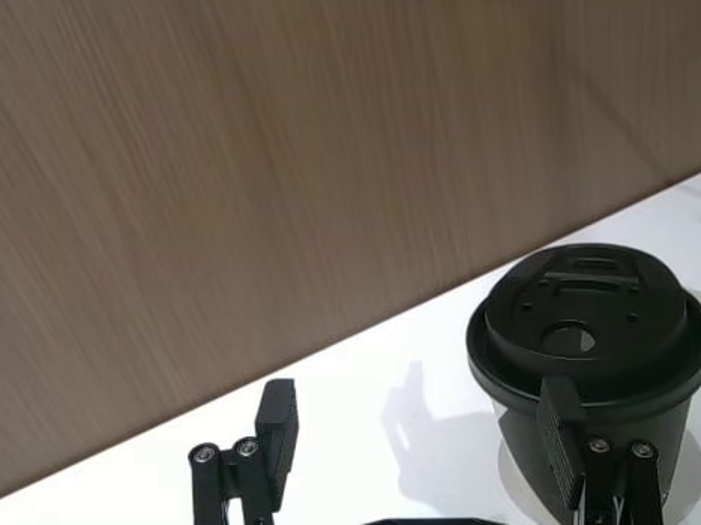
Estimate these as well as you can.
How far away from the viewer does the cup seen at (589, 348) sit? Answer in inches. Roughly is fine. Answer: 7 in.
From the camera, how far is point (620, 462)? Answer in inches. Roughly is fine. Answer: 6 in.
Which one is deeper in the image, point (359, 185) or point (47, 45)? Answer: Point (359, 185).
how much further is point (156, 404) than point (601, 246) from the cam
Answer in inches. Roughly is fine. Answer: 6 in.
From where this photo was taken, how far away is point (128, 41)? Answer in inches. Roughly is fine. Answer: 12 in.
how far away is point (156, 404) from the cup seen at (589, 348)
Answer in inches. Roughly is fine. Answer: 11 in.
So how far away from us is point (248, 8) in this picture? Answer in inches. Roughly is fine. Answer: 13 in.
